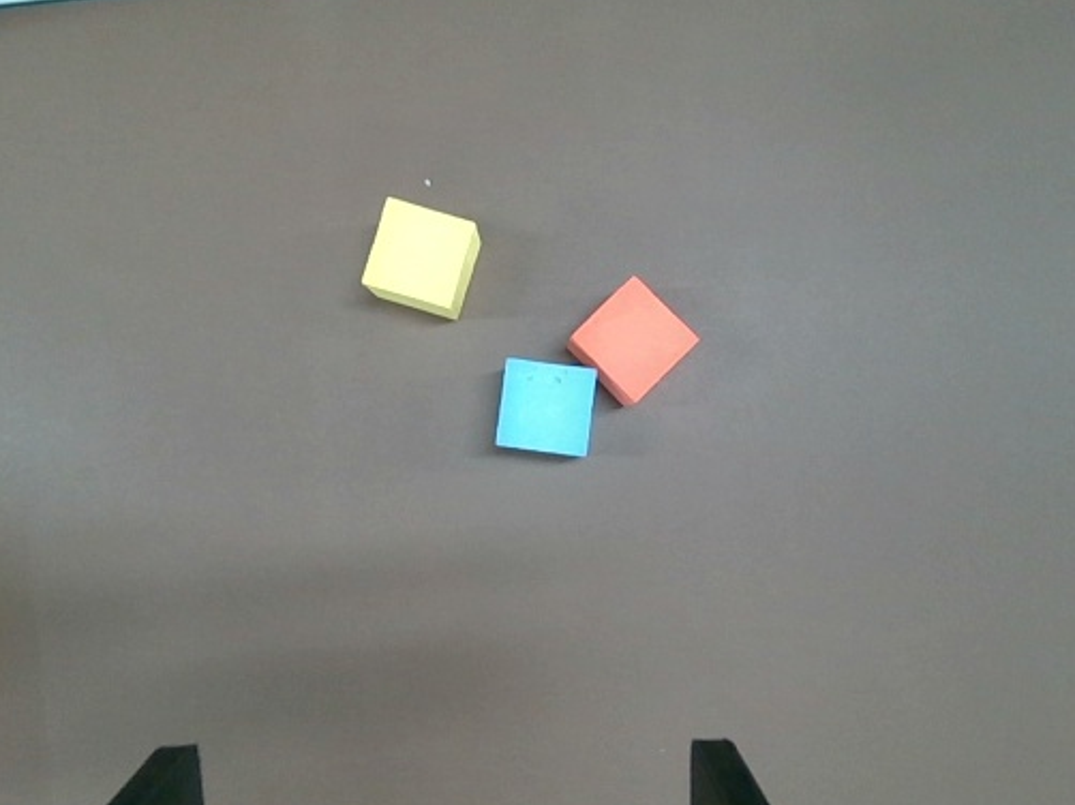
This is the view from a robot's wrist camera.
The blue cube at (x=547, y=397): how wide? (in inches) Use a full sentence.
Width-wise, the blue cube at (x=547, y=397) comes in at 2 inches.
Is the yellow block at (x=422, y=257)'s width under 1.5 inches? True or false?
False
